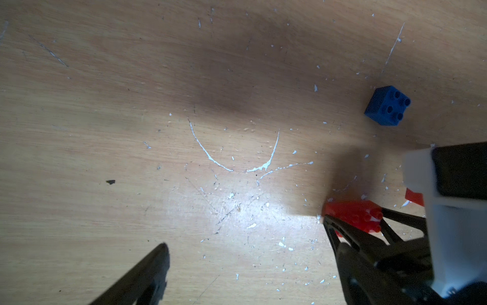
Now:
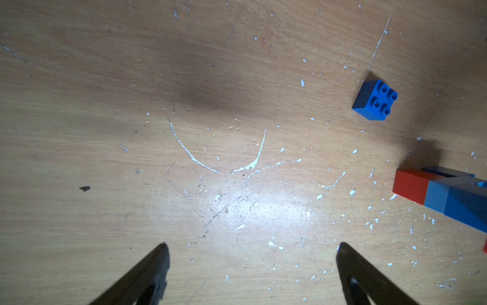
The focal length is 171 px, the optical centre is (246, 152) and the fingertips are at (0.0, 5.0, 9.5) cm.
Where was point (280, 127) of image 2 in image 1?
[293, 130]
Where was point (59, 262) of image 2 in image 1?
[84, 250]
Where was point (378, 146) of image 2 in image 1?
[390, 151]
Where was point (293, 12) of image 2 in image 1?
[308, 21]
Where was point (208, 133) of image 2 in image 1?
[225, 134]
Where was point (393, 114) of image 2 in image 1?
[406, 119]
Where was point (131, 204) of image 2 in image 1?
[151, 199]
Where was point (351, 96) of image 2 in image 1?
[363, 102]
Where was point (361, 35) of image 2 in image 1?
[374, 42]
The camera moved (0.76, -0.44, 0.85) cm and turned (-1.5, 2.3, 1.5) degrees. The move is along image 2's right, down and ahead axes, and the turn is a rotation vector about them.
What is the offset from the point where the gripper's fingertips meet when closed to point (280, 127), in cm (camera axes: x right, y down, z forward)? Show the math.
Match in image 1: (293, 130)
Lens distortion: small
Corrected for the turn = (293, 130) rotated by (1.5, -2.3, -1.5) degrees = (285, 125)
Parallax in x = 285 - 280 = 5 px, too small to triangulate
Depth: about 19.3 cm
Right of the camera = (x - centre x) * depth / focal length = (280 - 246) * 19.3 / 171 = 3.8 cm
Down from the camera = (y - centre y) * depth / focal length = (127 - 152) * 19.3 / 171 = -2.8 cm
From the fingertips = (right, down, depth) - fingertips = (3.8, -2.8, 19.3) - (0.0, 5.0, 9.5) = (3.8, -7.8, 9.8) cm
Is that point where the fingertips would close? no
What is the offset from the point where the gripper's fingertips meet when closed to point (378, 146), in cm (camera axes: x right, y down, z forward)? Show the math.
Match in image 1: (390, 151)
Lens distortion: small
Corrected for the turn = (390, 151) rotated by (1.5, -2.3, -1.5) degrees = (379, 143)
Parallax in y = 143 - 146 = -3 px, too small to triangulate
Depth: about 22.7 cm
Right of the camera = (x - centre x) * depth / focal length = (378 - 246) * 22.7 / 171 = 17.5 cm
Down from the camera = (y - centre y) * depth / focal length = (146 - 152) * 22.7 / 171 = -0.8 cm
From the fingertips = (right, down, depth) - fingertips = (17.5, -0.8, 22.7) - (0.0, 5.0, 9.5) = (17.5, -5.8, 13.2) cm
Is that point where the fingertips would close? no
